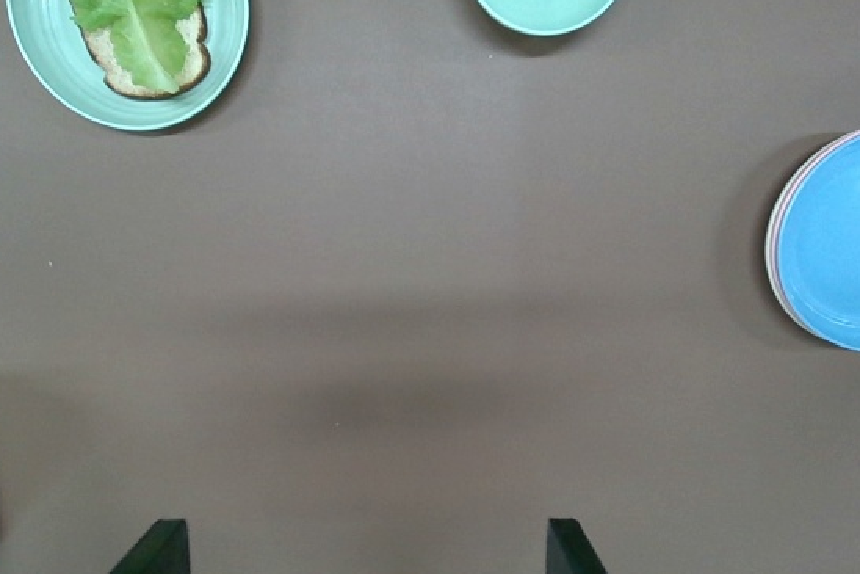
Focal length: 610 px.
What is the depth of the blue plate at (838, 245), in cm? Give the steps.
Physical size ≈ 17.5 cm
Edge pixels: (839, 146), (839, 344)
Apparent size = 344 − 146 = 198 px
Depth = focal length × physical size ÷ apparent size = 610 × 17.5 ÷ 198 = 53.9 cm
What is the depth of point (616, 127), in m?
0.534
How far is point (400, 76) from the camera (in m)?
0.527
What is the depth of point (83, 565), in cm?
62.7
